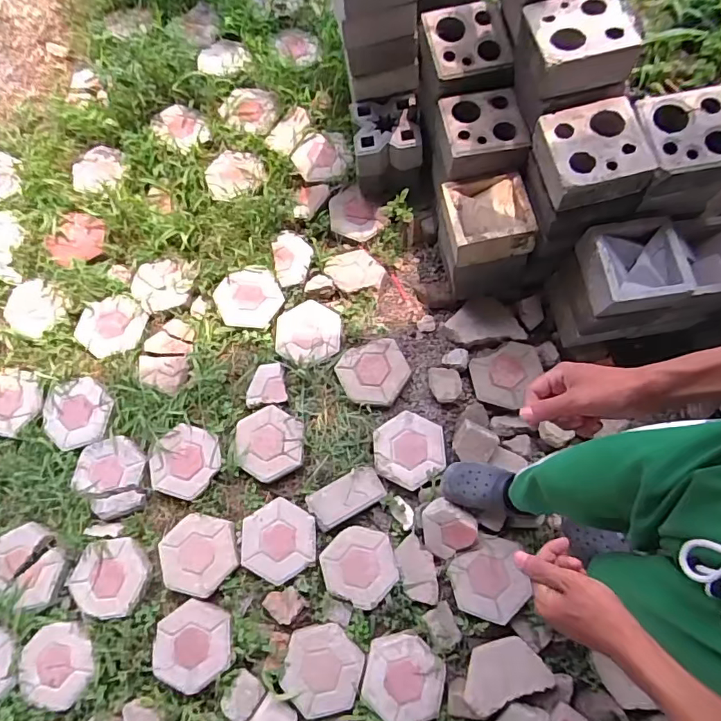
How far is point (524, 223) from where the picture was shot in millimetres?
1208

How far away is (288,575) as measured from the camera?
1.322 meters

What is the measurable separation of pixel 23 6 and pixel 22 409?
1.522m

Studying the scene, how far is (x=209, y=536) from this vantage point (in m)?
1.357

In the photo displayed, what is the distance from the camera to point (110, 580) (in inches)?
52.32

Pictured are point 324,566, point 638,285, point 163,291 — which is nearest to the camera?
point 638,285

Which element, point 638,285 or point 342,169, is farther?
point 342,169

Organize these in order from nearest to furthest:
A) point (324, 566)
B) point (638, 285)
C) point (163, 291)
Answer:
point (638, 285) → point (324, 566) → point (163, 291)

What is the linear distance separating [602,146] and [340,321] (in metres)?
0.812

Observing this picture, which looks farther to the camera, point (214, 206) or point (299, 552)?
point (214, 206)

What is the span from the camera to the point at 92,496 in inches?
54.44

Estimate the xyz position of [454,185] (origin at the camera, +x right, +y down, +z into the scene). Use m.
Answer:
(0.244, -0.455, 1.290)

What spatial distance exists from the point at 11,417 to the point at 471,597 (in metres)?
1.374

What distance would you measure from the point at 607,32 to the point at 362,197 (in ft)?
2.532

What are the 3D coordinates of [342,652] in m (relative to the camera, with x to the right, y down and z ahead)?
(-0.045, 0.745, 1.267)

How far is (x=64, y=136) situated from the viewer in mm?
1670

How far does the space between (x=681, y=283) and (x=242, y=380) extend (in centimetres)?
117.5

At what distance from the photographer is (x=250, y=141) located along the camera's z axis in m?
1.676

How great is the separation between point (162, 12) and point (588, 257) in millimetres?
1659

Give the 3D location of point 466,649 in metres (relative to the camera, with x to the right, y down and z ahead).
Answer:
(0.273, 0.741, 1.272)

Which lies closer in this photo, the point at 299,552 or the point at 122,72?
the point at 299,552

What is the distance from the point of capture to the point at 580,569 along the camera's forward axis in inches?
20.19

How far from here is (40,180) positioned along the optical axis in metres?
1.586
